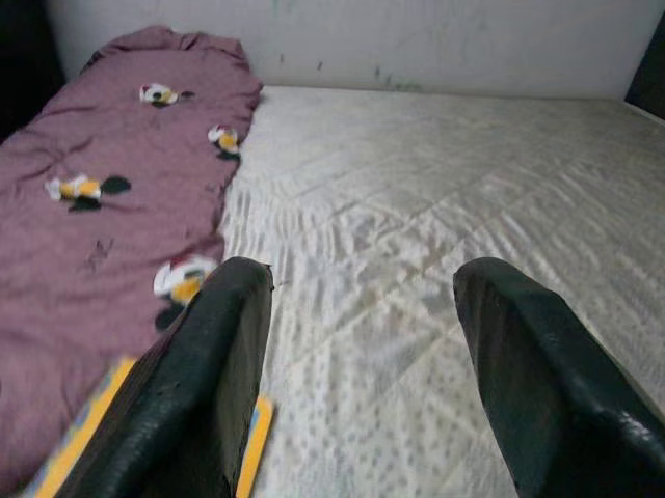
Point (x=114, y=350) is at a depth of 0.44 metres.
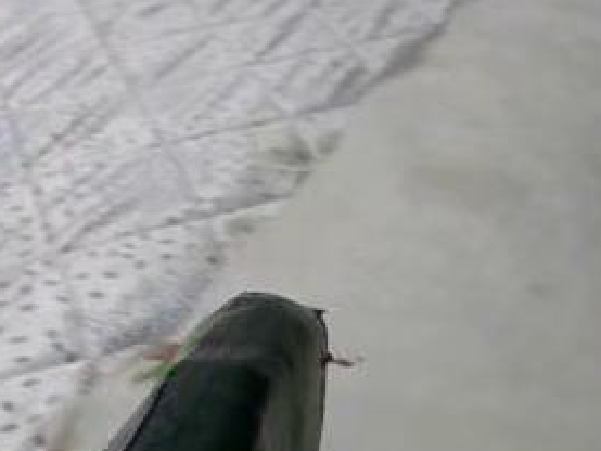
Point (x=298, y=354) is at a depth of 0.09 metres.
